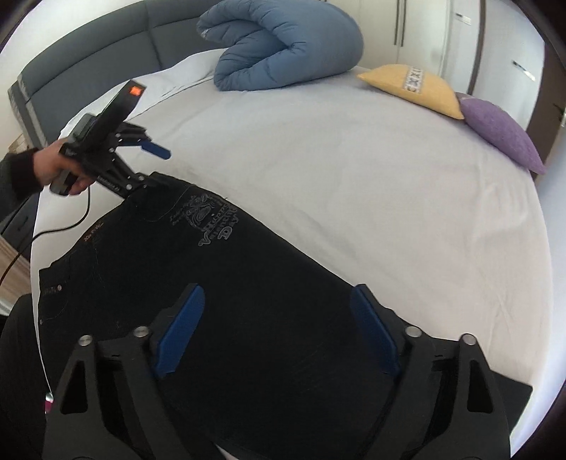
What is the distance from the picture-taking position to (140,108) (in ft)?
2.488

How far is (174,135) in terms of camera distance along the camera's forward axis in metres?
0.502

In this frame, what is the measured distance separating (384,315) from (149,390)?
9.7 centimetres

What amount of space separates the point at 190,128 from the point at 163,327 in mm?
567

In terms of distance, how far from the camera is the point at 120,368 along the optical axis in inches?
2.09

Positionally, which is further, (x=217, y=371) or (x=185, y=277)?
(x=185, y=277)

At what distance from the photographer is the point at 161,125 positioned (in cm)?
58.3

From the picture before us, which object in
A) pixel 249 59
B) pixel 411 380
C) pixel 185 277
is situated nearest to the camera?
pixel 411 380

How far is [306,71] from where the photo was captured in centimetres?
60.7

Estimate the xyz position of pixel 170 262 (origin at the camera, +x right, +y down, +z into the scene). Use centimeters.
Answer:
(-13.7, 4.1, 25.6)

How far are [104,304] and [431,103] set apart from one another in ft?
3.014

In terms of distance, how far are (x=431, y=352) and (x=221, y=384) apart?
7.32 inches

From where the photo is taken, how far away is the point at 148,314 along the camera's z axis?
0.702ft

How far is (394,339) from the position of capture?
0.228ft

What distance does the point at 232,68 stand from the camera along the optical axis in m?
0.669

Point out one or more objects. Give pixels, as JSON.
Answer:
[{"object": "yellow cushion", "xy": [414, 88]}, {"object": "grey headboard", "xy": [88, 60]}, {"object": "white bed", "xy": [354, 184]}, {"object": "rolled blue duvet", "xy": [283, 46]}, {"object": "purple cushion", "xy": [502, 134]}]

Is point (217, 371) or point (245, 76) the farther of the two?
point (245, 76)

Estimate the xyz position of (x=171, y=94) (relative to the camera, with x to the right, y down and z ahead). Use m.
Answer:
(-0.520, -0.674, 0.825)
